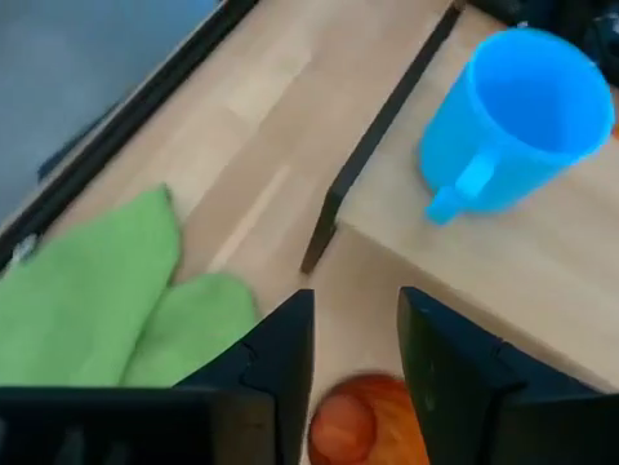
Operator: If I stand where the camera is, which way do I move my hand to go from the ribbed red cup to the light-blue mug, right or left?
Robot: right
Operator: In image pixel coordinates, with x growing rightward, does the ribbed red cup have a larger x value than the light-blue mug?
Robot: no
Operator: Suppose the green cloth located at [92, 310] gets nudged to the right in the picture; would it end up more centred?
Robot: yes
